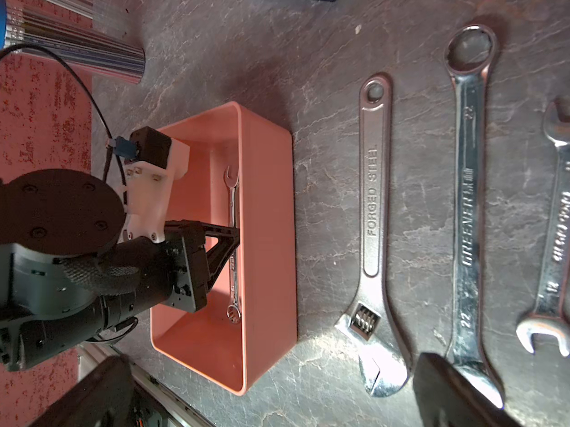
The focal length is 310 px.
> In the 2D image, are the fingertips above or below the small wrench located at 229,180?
below
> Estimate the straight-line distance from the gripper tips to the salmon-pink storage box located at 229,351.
25.6 cm
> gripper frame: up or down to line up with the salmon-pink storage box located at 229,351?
down
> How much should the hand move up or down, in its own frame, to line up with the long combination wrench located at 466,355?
10.2 cm down
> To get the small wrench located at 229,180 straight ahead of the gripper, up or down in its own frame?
down
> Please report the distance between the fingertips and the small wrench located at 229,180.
31.0 cm
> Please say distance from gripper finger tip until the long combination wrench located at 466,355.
19.5 cm
